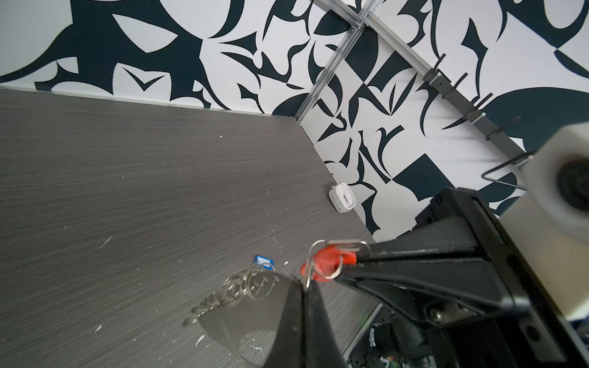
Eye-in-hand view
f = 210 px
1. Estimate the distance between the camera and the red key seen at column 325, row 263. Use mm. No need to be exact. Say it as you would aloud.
one hundred eighteen millimetres
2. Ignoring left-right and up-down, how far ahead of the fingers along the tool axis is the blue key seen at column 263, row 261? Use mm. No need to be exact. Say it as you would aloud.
two hundred seventy millimetres
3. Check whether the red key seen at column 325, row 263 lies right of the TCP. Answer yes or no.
yes
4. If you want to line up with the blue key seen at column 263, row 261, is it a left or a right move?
left
